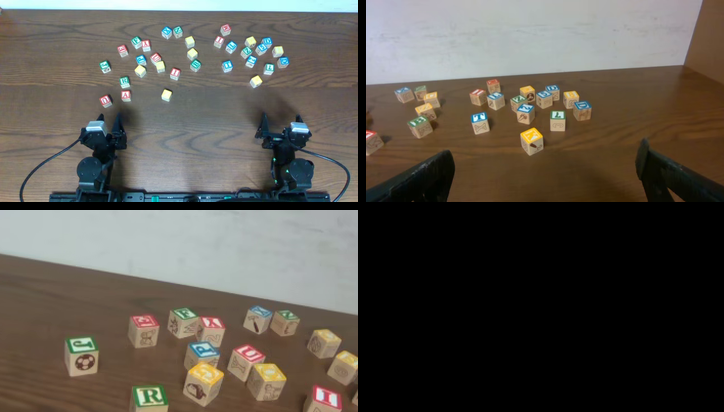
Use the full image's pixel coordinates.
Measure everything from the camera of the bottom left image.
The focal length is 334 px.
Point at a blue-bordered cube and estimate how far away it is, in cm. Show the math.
Pixel: (202, 353)
Edges: (185, 356), (219, 353)
Size in pixels = √((219 − 185)² + (356 − 353)²) = 34 px
Actual size ≈ 3.9 cm
Distance from the camera = focal length × actual size / size in pixels = 334 × 3.9 / 34 = 38.3 cm
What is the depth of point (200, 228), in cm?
56.6
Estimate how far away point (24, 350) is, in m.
0.38
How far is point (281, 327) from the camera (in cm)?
51.1
